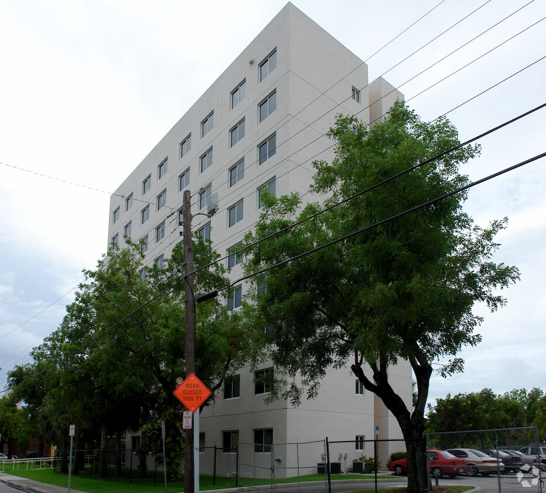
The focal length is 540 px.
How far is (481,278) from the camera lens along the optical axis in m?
17.5

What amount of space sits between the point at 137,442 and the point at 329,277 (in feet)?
115

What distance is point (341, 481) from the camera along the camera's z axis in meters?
21.8

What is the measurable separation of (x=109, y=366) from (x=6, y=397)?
58.9 meters

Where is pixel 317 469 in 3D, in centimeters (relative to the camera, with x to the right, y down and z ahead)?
(234, 1187, 2841)

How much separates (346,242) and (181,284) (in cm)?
1244

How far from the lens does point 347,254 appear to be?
721 inches

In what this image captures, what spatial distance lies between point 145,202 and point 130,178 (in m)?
6.93

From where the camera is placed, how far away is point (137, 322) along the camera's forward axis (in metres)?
25.1

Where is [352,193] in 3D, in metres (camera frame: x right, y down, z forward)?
(2.56, -1.73, 17.30)

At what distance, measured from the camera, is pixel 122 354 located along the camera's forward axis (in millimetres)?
24516

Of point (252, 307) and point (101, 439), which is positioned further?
point (101, 439)

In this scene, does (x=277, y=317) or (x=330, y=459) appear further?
(x=330, y=459)

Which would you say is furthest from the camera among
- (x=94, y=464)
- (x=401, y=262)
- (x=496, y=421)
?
(x=496, y=421)

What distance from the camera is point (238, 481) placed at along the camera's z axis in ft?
83.2

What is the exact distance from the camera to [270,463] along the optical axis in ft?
92.4

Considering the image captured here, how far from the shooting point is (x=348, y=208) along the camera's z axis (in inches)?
693

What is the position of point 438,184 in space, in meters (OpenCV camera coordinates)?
(5.04, -1.90, 16.33)

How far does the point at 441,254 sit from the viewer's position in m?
15.6

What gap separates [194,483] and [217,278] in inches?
554

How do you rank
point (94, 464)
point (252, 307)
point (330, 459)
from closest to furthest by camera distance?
1. point (252, 307)
2. point (330, 459)
3. point (94, 464)

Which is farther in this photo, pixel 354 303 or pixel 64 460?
pixel 64 460

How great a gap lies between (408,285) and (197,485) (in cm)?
820
